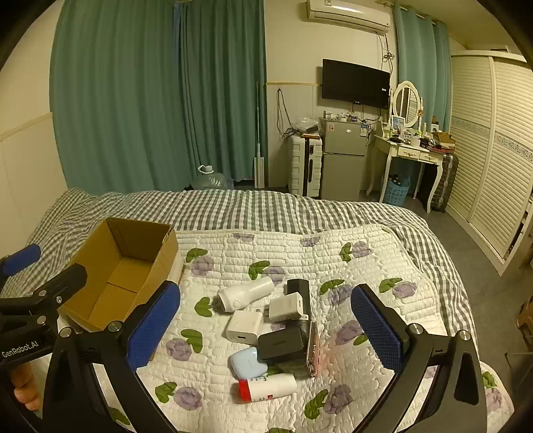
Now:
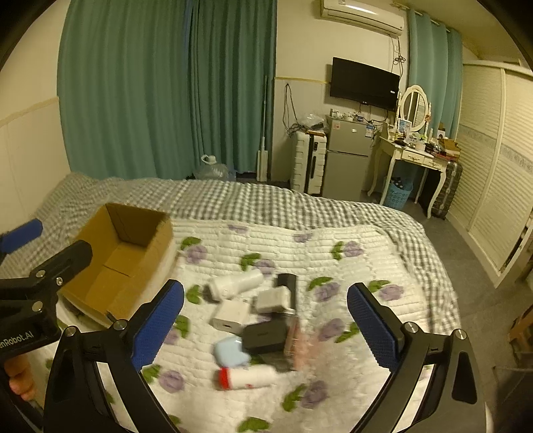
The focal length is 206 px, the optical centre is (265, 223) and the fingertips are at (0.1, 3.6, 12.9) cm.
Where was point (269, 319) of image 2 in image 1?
[284, 327]
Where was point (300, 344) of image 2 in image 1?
[318, 350]
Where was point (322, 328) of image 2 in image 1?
[339, 331]
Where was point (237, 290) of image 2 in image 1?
[248, 299]
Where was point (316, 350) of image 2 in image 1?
[335, 354]
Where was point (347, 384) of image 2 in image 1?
[370, 386]
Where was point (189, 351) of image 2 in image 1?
[204, 366]
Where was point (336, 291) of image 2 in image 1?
[348, 293]
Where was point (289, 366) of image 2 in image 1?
[309, 372]
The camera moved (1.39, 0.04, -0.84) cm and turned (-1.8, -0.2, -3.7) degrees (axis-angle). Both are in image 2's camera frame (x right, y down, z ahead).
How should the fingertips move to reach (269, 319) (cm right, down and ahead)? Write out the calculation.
Same point in image 1: (284, 327)
Lens distortion: small
Corrected for the turn = (284, 327) rotated by (1.8, 0.2, 3.7) degrees = (278, 320)
Shift in x = 278 − 269 = 9 px, too small to triangulate
Depth by eye ≈ 32.4 cm
Right of the camera ≈ 0.7 cm
Down from the camera ≈ 16.3 cm
From the fingertips = (right, down, depth) − fingertips = (0.7, 16.3, 32.4) − (0.1, 3.6, 12.9) = (0.6, 12.7, 19.5) cm
Is that point where the fingertips would close? no
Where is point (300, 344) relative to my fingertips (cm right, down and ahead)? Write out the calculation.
Same point in image 1: (318, 350)
Lens distortion: too large to triangulate
Depth by eye ≈ 27.5 cm
Right of the camera ≈ 5.4 cm
Down from the camera ≈ 18.7 cm
From the fingertips = (right, down, depth) − fingertips = (5.4, 18.7, 27.5) − (0.1, 3.6, 12.9) = (5.3, 15.1, 14.6) cm
Is that point where the fingertips would close? no
